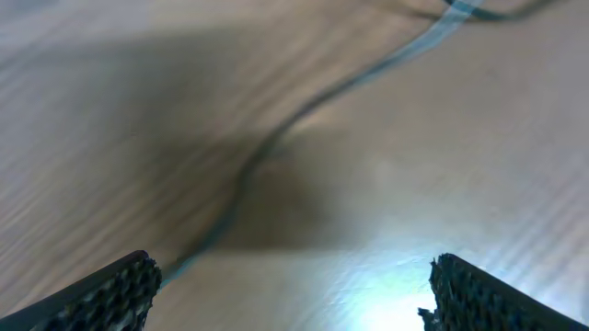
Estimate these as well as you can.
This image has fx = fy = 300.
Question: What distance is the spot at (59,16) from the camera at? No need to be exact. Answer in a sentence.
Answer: The camera sees the spot at (59,16) at a depth of 0.24 meters.

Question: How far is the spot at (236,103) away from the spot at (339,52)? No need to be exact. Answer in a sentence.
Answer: Going straight from the spot at (236,103) to the spot at (339,52) covers 0.08 meters.

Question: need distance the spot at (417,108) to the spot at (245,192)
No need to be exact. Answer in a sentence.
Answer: The spot at (417,108) and the spot at (245,192) sit about 0.13 meters from each other.

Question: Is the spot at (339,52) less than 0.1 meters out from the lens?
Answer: No.

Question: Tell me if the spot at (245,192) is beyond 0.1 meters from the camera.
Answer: Yes.

